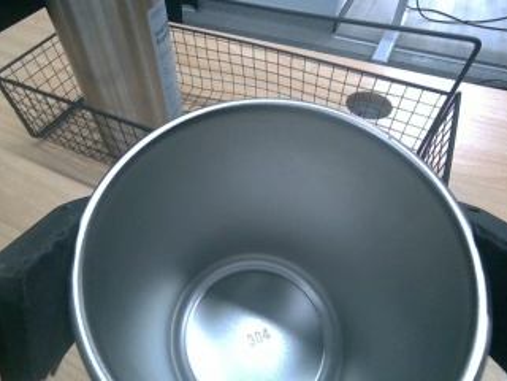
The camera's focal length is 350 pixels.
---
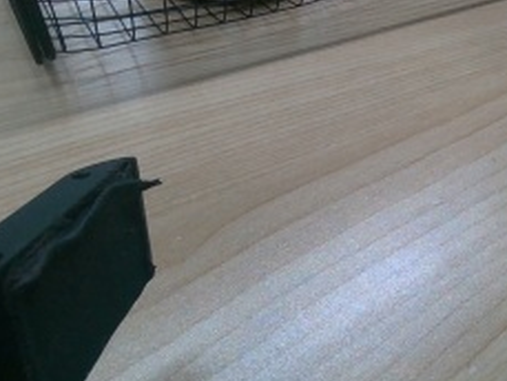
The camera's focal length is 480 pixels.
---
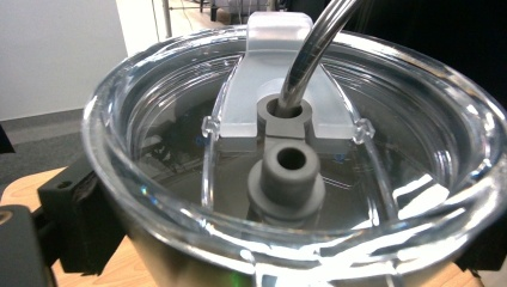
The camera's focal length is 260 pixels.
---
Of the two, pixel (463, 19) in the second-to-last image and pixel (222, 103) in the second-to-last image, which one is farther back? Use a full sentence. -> Of pixel (463, 19) in the second-to-last image and pixel (222, 103) in the second-to-last image, the one farther from the camera is pixel (463, 19) in the second-to-last image.
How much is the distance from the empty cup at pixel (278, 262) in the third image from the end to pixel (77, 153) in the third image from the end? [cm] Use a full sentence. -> distance from the empty cup at pixel (278, 262) in the third image from the end to pixel (77, 153) in the third image from the end is roughly 30 cm
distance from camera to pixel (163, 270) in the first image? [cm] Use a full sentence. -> The distance from the camera to pixel (163, 270) in the first image is 9 cm.
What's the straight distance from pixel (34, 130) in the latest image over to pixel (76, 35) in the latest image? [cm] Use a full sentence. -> Pixel (34, 130) in the latest image and pixel (76, 35) in the latest image sit about 59 cm from each other.
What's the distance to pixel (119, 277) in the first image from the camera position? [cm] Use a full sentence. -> Looking through the camera, pixel (119, 277) in the first image is about 8 cm away.
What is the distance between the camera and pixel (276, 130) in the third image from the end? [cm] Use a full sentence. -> Relative to the camera, pixel (276, 130) in the third image from the end sits at a depth of 9 cm.
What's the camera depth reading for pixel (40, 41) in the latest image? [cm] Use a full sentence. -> From the lens, pixel (40, 41) in the latest image is about 128 cm away.
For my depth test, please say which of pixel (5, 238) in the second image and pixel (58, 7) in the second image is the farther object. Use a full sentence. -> Of pixel (5, 238) in the second image and pixel (58, 7) in the second image, the camera is farther from pixel (58, 7) in the second image.
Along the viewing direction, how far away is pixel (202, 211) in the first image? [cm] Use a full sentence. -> From the lens, pixel (202, 211) in the first image is about 10 cm away.
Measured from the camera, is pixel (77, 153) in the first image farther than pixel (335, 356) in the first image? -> Yes.
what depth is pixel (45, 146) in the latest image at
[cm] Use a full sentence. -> The scene depth at pixel (45, 146) in the latest image is 134 cm.
